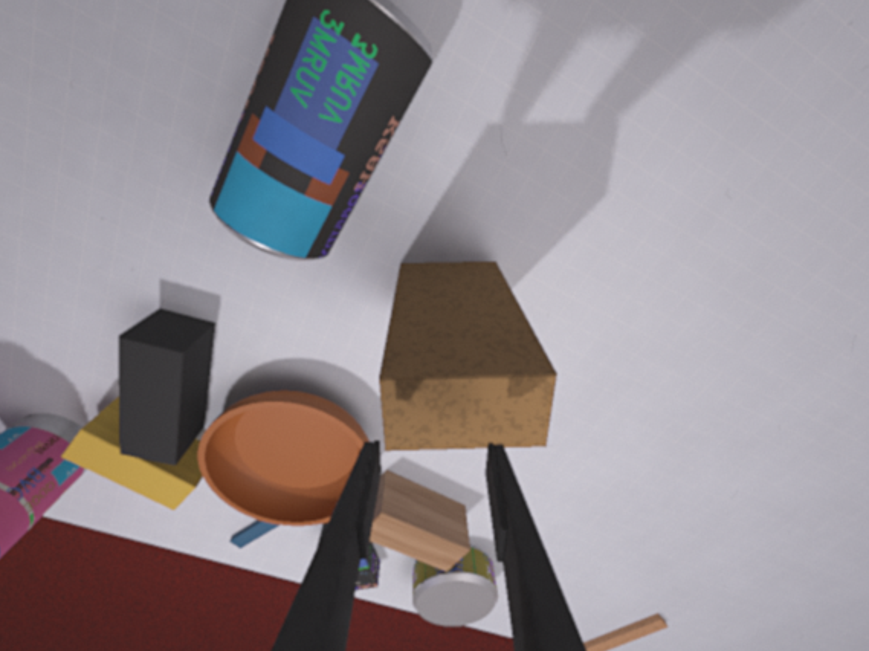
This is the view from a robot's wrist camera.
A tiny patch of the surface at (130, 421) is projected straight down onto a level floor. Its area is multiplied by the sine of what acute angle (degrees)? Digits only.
90
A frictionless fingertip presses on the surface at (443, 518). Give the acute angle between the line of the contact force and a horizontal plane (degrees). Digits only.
0
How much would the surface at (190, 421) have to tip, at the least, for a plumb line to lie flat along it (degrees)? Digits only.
0
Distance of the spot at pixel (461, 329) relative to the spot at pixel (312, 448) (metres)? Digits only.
0.214
